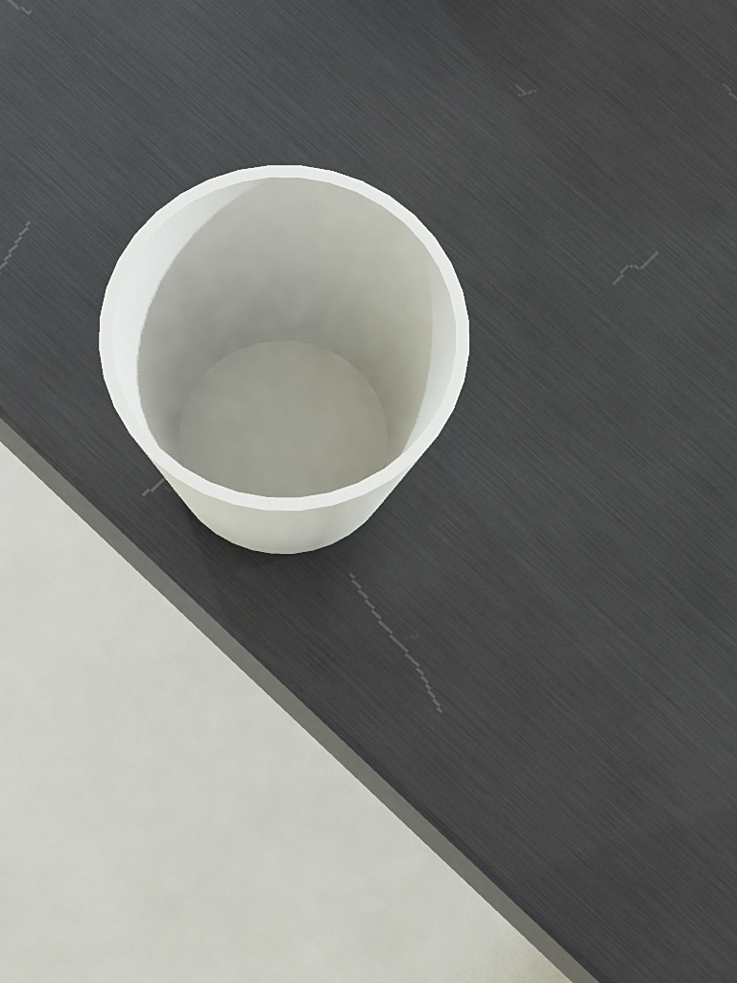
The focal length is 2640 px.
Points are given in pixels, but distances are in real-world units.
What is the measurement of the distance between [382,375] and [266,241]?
1.99 inches

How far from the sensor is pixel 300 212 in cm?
62.0

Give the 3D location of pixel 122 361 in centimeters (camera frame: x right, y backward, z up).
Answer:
(-5.6, -60.2, 3.0)

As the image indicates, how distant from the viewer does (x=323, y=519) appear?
605mm

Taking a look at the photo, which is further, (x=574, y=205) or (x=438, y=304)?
(x=574, y=205)

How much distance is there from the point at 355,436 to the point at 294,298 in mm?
39

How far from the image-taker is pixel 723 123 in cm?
69.9

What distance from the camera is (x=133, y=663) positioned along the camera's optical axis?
59.62 inches

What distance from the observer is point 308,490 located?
2.163 ft

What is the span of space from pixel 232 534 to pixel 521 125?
14.2cm

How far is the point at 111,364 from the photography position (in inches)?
23.30

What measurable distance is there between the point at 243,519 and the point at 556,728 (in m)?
0.10

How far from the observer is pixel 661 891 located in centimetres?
63.5

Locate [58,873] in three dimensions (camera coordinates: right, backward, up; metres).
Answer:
(-0.174, -1.476, -0.213)

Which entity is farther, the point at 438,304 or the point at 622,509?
the point at 622,509

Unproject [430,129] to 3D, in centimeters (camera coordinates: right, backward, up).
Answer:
(1.6, -69.6, 9.5)

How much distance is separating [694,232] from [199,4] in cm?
14.5

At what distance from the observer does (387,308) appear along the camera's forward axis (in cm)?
63.7

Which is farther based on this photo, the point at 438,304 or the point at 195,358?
the point at 195,358

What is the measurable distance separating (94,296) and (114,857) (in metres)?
0.84

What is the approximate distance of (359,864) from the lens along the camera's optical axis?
1.48 meters
